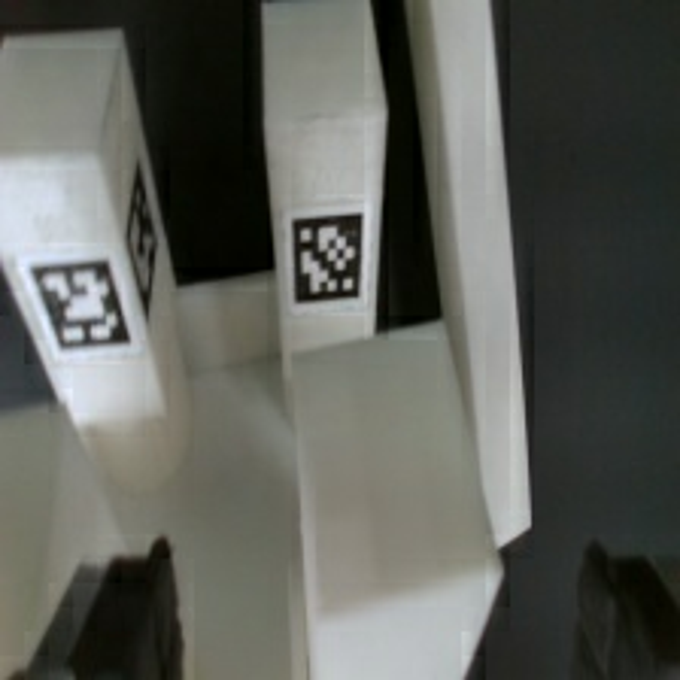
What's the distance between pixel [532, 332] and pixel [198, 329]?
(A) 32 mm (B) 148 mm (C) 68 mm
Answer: B
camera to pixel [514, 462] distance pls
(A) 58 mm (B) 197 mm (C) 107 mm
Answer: B
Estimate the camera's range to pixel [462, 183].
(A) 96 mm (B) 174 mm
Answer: B
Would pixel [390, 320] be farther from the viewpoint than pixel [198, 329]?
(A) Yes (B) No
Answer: A
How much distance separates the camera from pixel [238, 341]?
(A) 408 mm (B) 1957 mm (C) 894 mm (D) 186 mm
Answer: D
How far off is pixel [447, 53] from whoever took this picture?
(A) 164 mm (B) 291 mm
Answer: A
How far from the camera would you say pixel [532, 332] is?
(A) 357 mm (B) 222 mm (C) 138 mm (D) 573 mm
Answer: B
